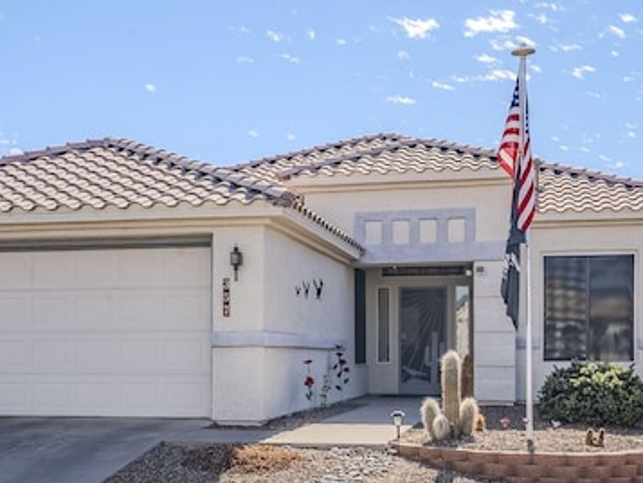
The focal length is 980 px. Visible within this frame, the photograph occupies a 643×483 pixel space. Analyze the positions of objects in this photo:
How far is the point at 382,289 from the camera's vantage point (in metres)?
20.0

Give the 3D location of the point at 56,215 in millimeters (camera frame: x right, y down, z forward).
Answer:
(-3549, -348, 13105)

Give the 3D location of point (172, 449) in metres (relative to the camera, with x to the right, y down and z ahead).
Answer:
(-1.67, 2.32, 10.77)

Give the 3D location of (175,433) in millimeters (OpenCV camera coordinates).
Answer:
(-1787, 2349, 11849)

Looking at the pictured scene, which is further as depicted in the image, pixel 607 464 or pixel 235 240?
pixel 235 240

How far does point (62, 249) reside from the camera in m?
13.8

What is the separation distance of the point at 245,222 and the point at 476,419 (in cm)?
399

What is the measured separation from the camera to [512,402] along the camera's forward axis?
56.8 ft

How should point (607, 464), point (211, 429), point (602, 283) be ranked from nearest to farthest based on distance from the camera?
point (607, 464) < point (211, 429) < point (602, 283)

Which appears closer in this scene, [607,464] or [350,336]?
[607,464]

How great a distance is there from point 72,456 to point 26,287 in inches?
154

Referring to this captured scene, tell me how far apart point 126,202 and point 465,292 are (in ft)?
30.0

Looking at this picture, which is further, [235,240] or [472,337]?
[472,337]

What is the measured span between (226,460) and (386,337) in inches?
408

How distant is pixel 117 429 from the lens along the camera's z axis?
12284mm

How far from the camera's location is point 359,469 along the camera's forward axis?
992 centimetres

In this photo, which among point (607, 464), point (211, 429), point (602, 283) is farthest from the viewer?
point (602, 283)

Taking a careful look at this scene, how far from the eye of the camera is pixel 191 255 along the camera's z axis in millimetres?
13414

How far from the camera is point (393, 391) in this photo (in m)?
20.0

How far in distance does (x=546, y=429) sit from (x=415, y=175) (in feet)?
21.1

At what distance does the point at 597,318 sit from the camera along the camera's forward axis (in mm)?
17018

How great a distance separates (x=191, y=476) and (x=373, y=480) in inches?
71.6

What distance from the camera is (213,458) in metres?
10.2
